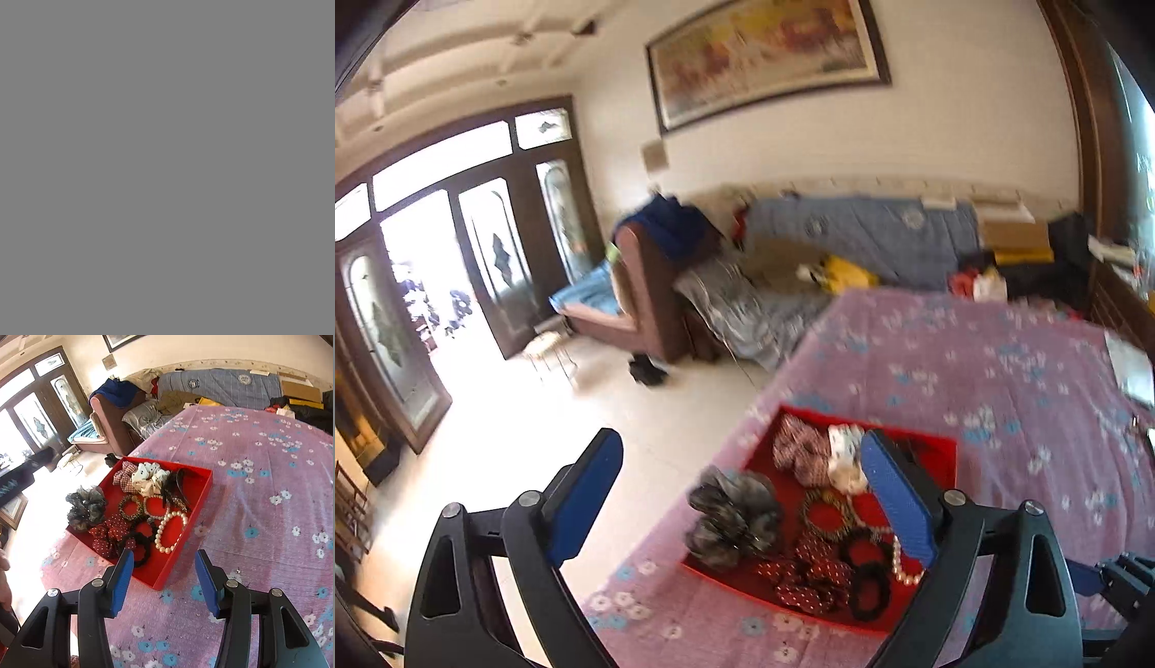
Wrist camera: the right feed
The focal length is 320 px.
(1) Report the depth value at the tray at column 929, row 452. I need it in feet.
Solution: 1.1 feet
(2) Give me the depth of point column 499, row 407. I need it in feet.
Solution: 6.3 feet
(3) camera to the bright floor at column 514, row 412 distance pls
I need it in feet.
Solution: 6.1 feet
(4) Let me know the depth of point column 534, row 447. I need it in feet.
Solution: 5.0 feet
(5) Work out how far point column 919, row 147 is from the camera's viewpoint. I need it in feet.
Solution: 4.5 feet
(6) Does the camera see point column 661, row 248 at a greater distance than point column 746, row 506? Write 1 for yes and 0 for no.
Solution: 1
(7) Need the farther of point column 852, row 102 and the grey scrunchie at column 733, row 514 from the camera.
Solution: point column 852, row 102
